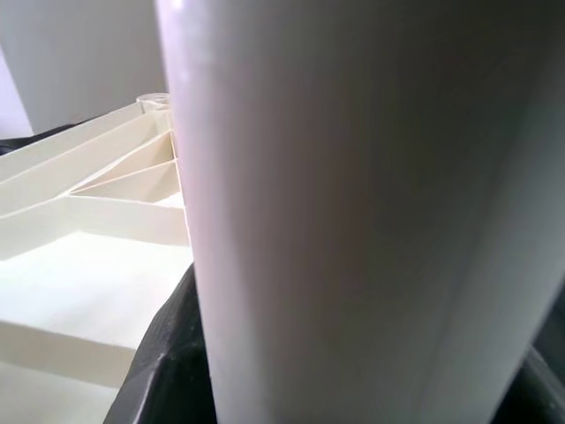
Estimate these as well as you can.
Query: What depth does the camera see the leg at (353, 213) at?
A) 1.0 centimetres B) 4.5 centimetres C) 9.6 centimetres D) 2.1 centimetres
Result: B
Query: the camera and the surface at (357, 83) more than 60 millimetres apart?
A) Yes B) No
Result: B
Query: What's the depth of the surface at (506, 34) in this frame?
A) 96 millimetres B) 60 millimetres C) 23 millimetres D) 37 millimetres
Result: D
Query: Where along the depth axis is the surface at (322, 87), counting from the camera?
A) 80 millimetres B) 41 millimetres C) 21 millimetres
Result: B
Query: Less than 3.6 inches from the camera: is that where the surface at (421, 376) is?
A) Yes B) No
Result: A
